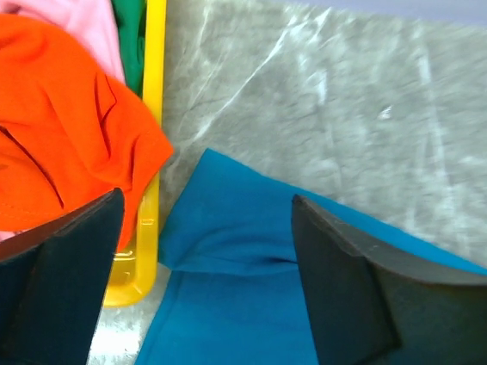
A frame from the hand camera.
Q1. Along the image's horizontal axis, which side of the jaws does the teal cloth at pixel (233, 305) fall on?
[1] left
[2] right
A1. 2

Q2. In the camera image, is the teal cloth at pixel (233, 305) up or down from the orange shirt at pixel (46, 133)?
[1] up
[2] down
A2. 2

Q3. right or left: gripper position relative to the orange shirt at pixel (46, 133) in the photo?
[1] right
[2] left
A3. 1

